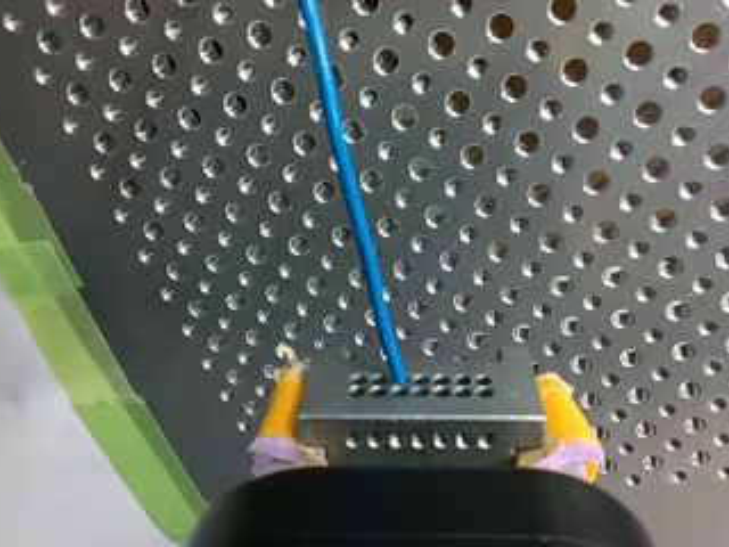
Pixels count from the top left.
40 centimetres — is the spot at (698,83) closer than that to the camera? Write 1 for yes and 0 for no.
1
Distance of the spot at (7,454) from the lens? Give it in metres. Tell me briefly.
The distance between the lens and the spot at (7,454) is 0.413 metres.
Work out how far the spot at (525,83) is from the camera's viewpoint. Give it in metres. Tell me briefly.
The spot at (525,83) sits 0.232 metres from the camera.
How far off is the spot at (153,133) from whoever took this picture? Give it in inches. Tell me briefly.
The estimated depth of the spot at (153,133) from the camera is 10.9 inches.
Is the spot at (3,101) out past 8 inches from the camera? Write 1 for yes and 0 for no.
1
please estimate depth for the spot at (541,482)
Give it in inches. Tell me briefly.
The camera is separated from the spot at (541,482) by 3.4 inches.
